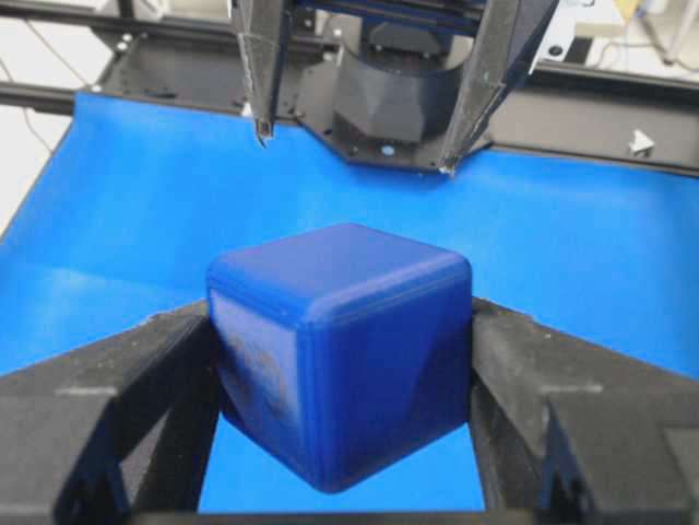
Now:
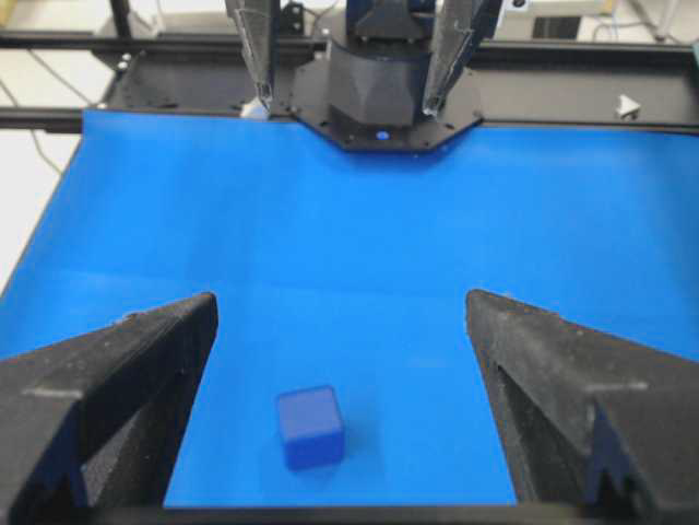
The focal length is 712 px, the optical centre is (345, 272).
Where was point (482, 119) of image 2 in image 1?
[492, 143]
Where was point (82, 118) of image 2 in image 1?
[74, 101]
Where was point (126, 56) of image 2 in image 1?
[126, 36]
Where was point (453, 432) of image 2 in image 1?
[436, 478]
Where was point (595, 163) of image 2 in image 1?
[604, 200]
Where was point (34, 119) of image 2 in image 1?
[26, 97]
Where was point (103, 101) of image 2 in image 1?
[98, 83]
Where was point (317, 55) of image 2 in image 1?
[326, 55]
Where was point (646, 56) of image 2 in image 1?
[663, 90]
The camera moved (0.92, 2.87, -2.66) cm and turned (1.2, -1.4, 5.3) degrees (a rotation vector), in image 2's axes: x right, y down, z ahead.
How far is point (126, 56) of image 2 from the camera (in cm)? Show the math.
In image 1: (126, 36)
Lens distortion: small
Without the rotation = (126, 36) rotated by (-1.2, 1.4, -5.3) degrees = (126, 74)
Shift in y = 74 − 56 = 18 px
Pixels from centre = 74 − 272 = -198 px
Depth = (focal length × move down − pixels from centre × move ahead) / shift = (712 × 2.87 − (-198) × (-2.66)) / 18 = (2043.44 − 526.68) / 18 = 1516.76 / 18 = 84.3 cm
